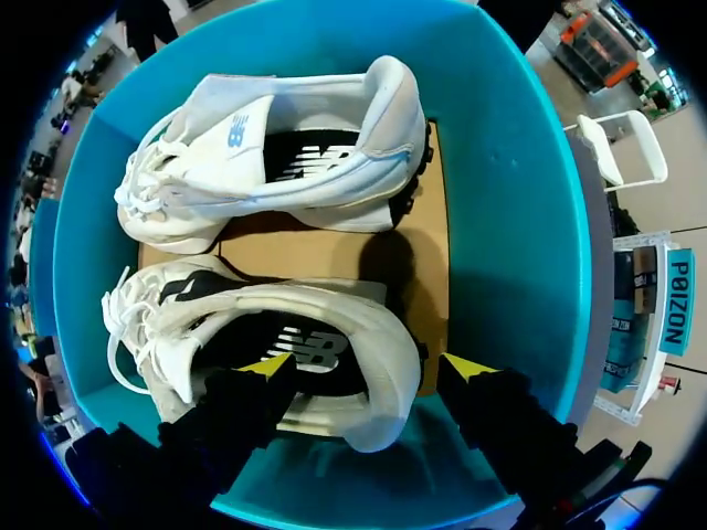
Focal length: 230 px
Q: What's the camera depth reading for point (305,207)?
(A) 5.6 cm
(B) 11.6 cm
A: B
Q: How far back from the lens is point (280,178)?
(A) 14.5 cm
(B) 23.3 cm
(C) 9.1 cm
A: A
Q: How far is point (238,92) from me, looking through this camera?
(A) 9.0 cm
(B) 6.4 cm
(C) 4.5 cm
A: A
Q: What depth does the camera see point (303,243) at?
(A) 18.9 cm
(B) 13.2 cm
A: A
Q: Find the depth of point (301,265).
(A) 4.8 cm
(B) 9.5 cm
(C) 18.9 cm
(D) 37.5 cm
A: C
Q: So is point (280,301) further from the camera than 5.8 cm, would you say?
(A) Yes
(B) No
A: A
Q: If you measured straight from point (280,301) to point (305,207) with a ruler, what would you get?
(A) 8.3 cm
(B) 5.1 cm
A: B
Q: Please tell me the depth of point (285,295) as seen from the camera.
(A) 79.5 cm
(B) 9.9 cm
(C) 39.7 cm
(D) 19.9 cm
A: B
